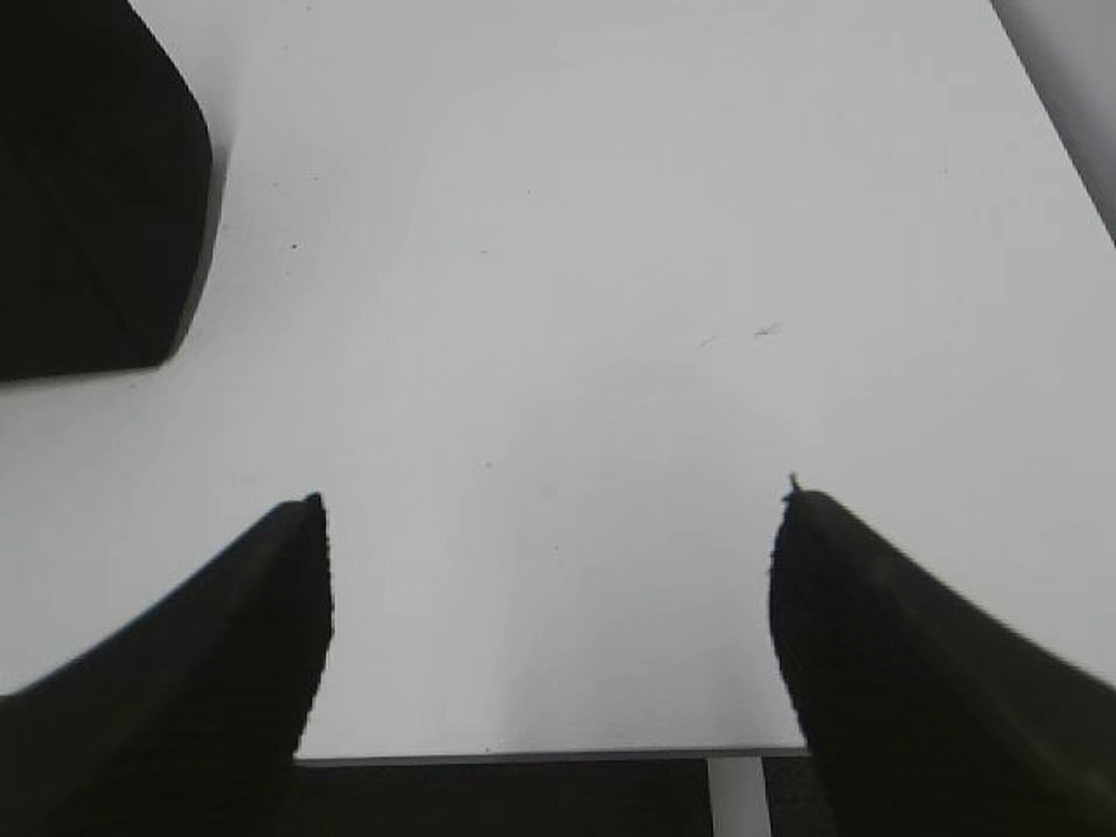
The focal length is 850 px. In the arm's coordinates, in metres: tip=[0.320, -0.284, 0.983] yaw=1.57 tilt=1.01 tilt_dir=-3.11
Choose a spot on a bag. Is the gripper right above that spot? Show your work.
Bag: pixel (79, 211)
Where the gripper would land: (576, 794)
Error right in the image ≈ -0.186 m
Error up in the image ≈ 0.202 m
Image right, in the arm's axes = (cos(yaw), sin(yaw)) = (cos(1.57), sin(1.57)) = (0.001, 1.000)
Image up, in the arm's axes = (-sin(yaw), cos(yaw)) = (-1.000, 0.001)
Move = error right × image right + error up × image up = -0.186 × (0.001, 1.000) + 0.202 × (-1.000, 0.001) = (-0.202, -0.186) m
Target = tip + move = (0.320, -0.284) + (-0.202, -0.186) = (0.118, -0.470) m
Length of the move = √((-0.202)² + (-0.186)²) = 0.275 m
Lined up (within 0.02 m)? 0.275 ≥ 0.02, so no
